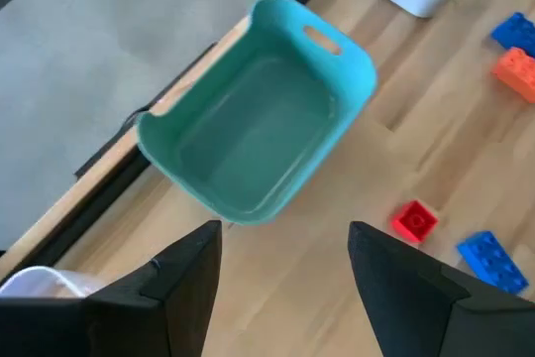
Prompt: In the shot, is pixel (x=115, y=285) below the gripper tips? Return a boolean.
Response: true

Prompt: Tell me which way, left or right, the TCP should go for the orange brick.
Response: right

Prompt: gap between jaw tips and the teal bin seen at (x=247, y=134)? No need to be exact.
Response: around 251 millimeters

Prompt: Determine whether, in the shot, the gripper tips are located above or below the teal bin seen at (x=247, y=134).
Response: below

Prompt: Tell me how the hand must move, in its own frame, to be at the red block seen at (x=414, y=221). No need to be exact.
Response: 144 millimeters right / 93 millimeters down / 195 millimeters forward

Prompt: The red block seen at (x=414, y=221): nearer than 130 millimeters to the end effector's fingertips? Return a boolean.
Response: false

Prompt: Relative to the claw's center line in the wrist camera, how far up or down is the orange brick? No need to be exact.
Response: 52 millimeters up

